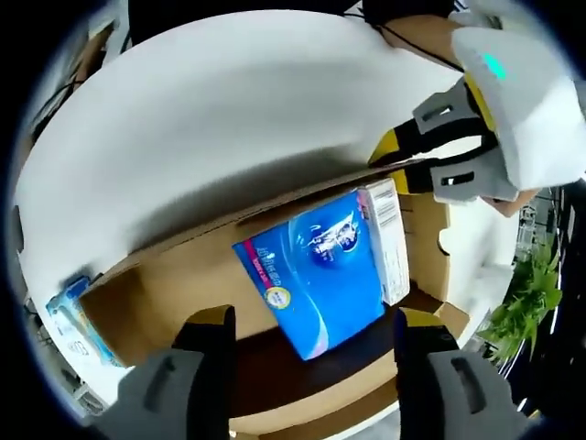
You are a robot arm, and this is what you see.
I want to know how far point (x=297, y=247) is from the camera. In inches, please. 5.0 in
What's the camera depth reading for point (x=284, y=278) (inches)? 5.0 in
Measured from the camera, is point (x=443, y=290) farther than point (x=147, y=154)? Yep
Report the depth value at point (x=362, y=243). In inches, please. 5.8 in
